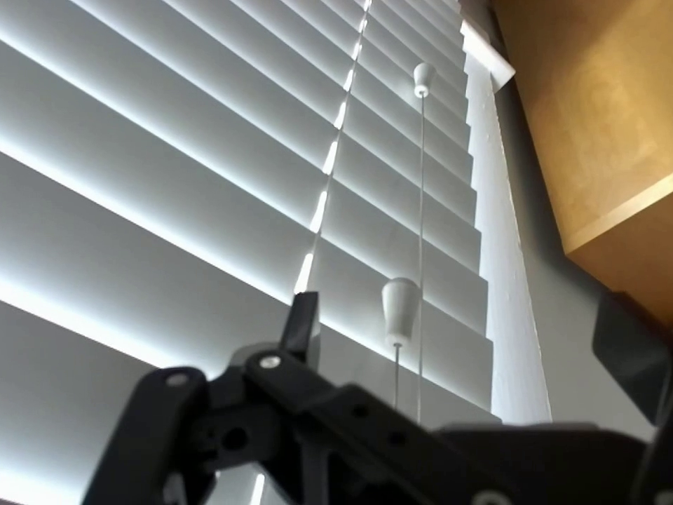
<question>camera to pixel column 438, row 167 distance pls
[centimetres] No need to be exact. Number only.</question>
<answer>36</answer>
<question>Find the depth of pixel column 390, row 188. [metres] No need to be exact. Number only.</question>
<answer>0.31</answer>
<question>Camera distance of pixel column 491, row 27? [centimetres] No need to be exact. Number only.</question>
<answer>98</answer>
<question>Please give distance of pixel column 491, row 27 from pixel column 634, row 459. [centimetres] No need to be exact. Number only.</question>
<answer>104</answer>
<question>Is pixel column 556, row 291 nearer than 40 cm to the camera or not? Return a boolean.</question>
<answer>false</answer>
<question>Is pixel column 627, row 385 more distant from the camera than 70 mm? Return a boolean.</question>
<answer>true</answer>
